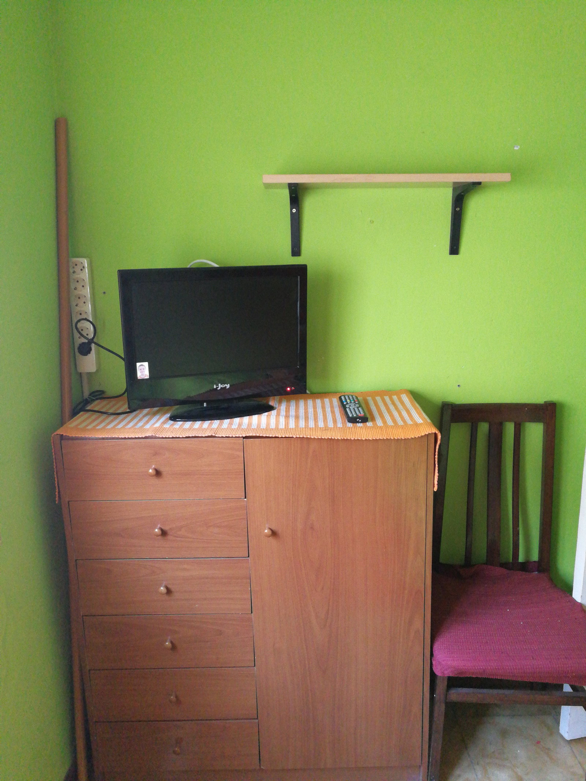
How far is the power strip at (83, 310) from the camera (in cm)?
165.0
